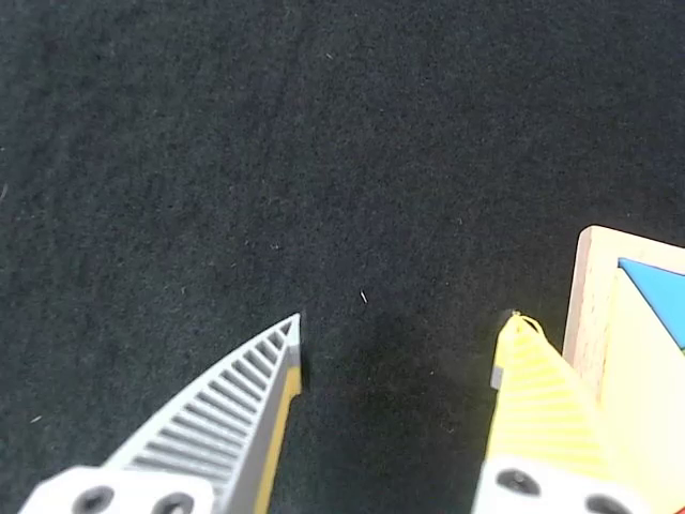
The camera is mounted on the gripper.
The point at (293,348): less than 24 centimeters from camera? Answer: Yep.
